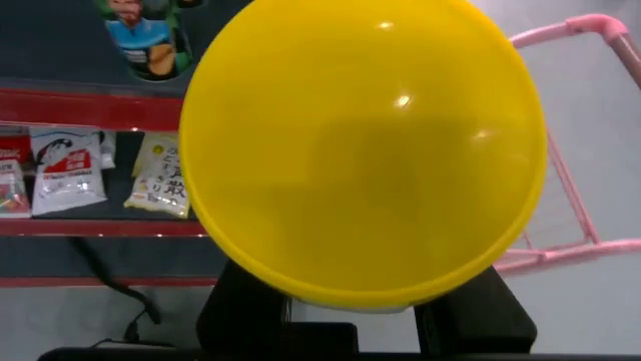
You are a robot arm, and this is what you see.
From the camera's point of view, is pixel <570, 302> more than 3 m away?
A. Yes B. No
B. No
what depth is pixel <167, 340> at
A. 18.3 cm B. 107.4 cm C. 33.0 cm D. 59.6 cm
B. 107.4 cm
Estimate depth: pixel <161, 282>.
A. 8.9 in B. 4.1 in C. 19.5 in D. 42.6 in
D. 42.6 in
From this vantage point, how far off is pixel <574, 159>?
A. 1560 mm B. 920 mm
A. 1560 mm
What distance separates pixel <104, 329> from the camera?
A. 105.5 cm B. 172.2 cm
A. 105.5 cm
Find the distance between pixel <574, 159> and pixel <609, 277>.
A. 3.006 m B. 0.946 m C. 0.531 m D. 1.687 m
C. 0.531 m
